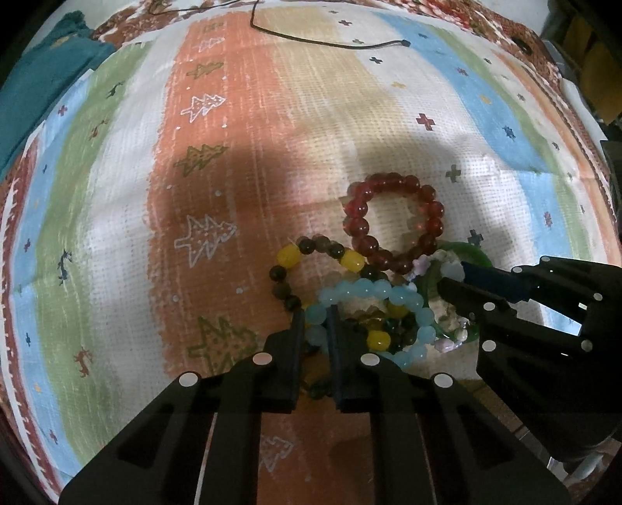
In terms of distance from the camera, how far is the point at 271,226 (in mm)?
143

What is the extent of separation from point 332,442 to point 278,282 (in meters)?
0.105

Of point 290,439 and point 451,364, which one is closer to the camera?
point 290,439

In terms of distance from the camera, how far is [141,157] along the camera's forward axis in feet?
0.472

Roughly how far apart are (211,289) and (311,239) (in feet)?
0.219

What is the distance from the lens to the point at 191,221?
137 mm

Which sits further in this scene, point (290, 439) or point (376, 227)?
point (376, 227)

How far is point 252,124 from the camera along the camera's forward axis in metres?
0.159

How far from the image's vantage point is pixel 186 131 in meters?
0.154

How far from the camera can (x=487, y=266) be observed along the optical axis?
0.144 m

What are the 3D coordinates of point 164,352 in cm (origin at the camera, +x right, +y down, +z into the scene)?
(-9.0, 5.7, 11.4)

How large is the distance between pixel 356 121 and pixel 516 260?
177 mm

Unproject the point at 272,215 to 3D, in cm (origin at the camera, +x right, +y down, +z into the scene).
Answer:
(-2.6, -2.5, 14.5)

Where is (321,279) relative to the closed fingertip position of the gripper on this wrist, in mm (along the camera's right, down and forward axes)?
(4, -21, 8)

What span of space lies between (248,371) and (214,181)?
4.82 inches

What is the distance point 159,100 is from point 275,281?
0.217 meters

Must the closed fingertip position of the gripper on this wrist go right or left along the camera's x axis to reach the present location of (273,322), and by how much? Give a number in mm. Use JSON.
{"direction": "left", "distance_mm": 23}

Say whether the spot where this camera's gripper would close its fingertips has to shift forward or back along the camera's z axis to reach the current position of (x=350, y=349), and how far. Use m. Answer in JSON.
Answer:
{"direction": "back", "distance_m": 0.043}

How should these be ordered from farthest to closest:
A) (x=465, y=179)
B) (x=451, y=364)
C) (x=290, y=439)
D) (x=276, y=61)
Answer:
(x=276, y=61) → (x=465, y=179) → (x=451, y=364) → (x=290, y=439)

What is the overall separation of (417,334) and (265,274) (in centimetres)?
9.5

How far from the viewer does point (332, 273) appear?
140 mm

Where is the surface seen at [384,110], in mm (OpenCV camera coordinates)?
(60, -126, 172)

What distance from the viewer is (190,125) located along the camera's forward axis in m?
0.155

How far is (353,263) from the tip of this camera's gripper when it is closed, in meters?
0.040

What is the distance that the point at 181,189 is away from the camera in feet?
0.459

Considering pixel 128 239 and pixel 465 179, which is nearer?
pixel 128 239

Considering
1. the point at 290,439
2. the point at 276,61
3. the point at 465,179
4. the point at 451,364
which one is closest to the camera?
the point at 290,439
